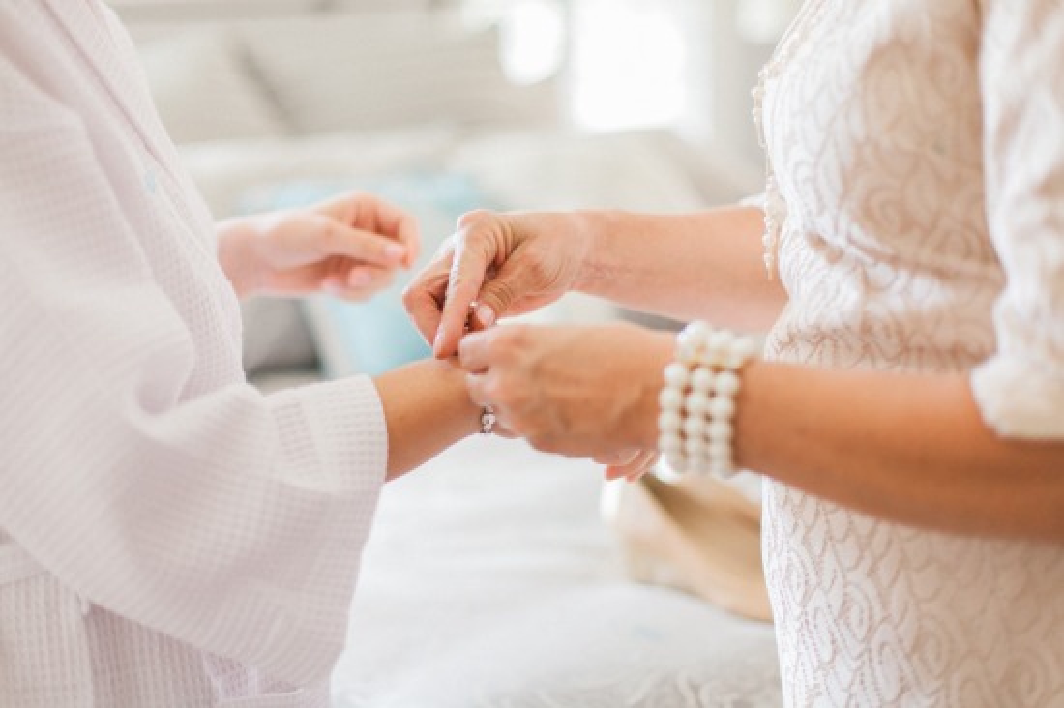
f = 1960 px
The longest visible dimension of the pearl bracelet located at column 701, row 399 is 6.8 centimeters.
